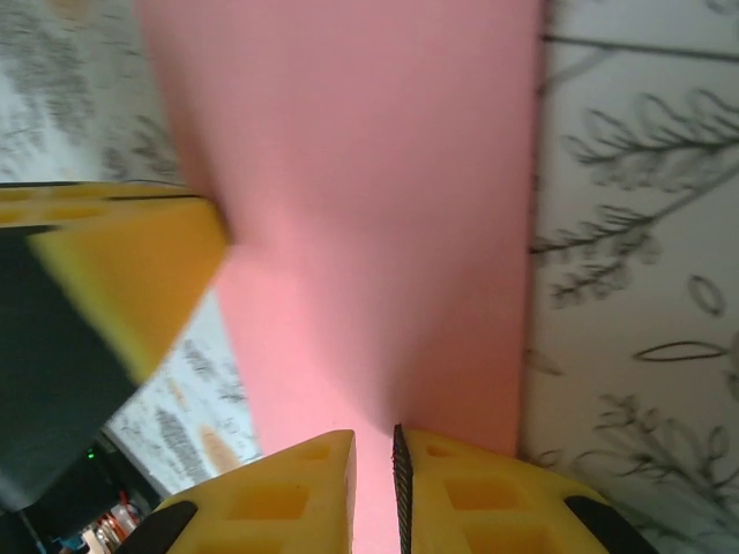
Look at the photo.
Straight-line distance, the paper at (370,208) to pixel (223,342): 9 centimetres.
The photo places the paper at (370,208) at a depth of 8 centimetres.
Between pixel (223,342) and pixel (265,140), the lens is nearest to pixel (265,140).
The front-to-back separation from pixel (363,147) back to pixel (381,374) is 2 centimetres.
